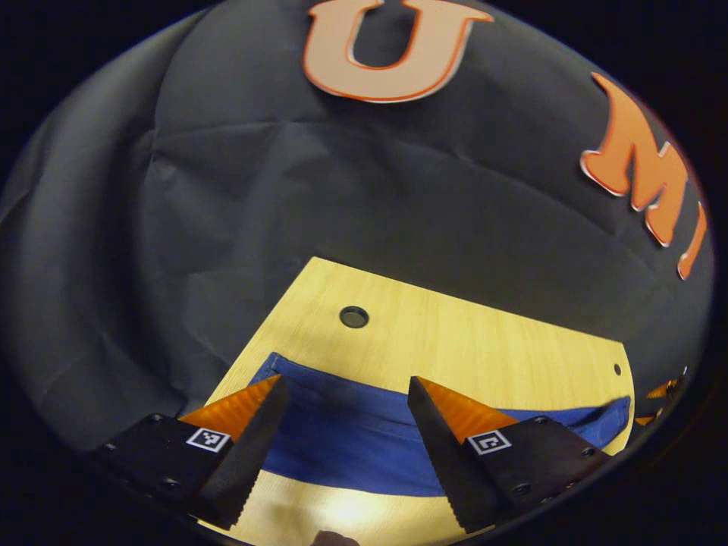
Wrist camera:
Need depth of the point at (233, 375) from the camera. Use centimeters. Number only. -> 27.7
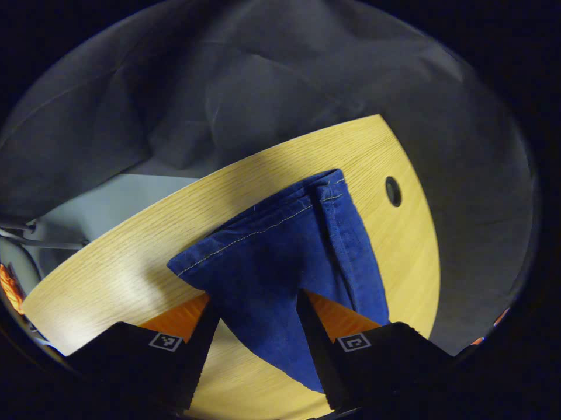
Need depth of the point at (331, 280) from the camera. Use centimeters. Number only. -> 18.0
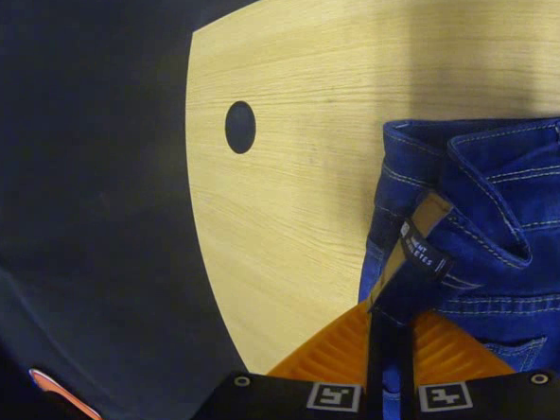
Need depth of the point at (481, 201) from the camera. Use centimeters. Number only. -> 12.3
